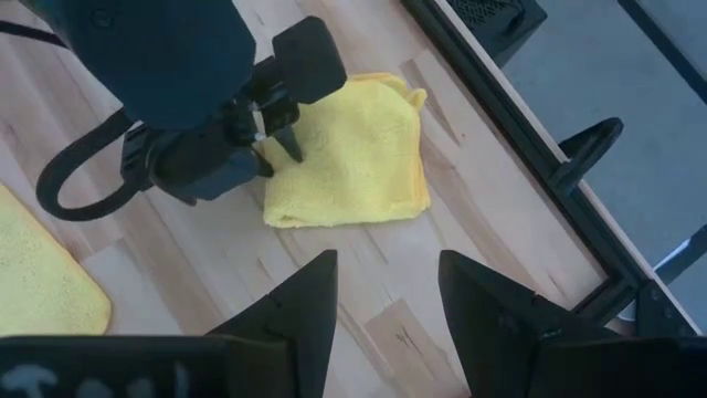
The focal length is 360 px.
Q: Distance from the folded towel at 354,155 to the surface at 137,239? Use cm. Return JSON.
A: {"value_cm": 20.9}
Q: Find the depth of the folded towel at 354,155. Use cm. Return JSON.
A: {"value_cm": 33.4}
Q: Give me the depth of the surface at 178,264. Use cm. Return JSON.
A: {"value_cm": 31.7}
Q: Tell me how much more distant the surface at 38,238 is than the surface at 494,348. Use cm. Return JSON.
A: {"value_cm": 23.7}
Q: What's the spatial distance between the surface at 178,264 and the surface at 494,348? Use cm. Return JSON.
A: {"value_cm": 30.9}
Q: For the surface at 190,275 and the surface at 165,138, whose distance to the camera is larger? Return JSON.
A: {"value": "surface at 190,275"}
